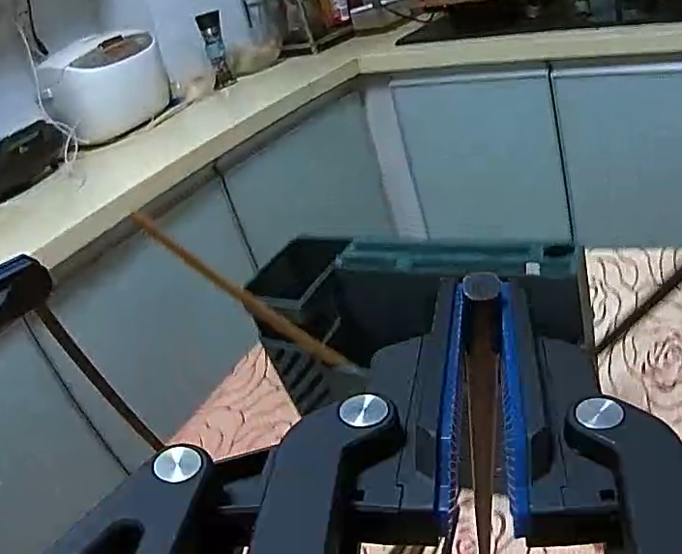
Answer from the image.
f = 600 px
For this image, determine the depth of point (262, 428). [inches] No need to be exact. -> Maybe 20 in.
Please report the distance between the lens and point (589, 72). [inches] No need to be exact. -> Its depth is about 38 in.
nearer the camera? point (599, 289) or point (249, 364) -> Point (599, 289) is closer.
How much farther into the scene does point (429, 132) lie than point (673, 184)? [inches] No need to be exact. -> By about 10 in.
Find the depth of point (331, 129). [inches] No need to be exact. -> It's 48 in away.
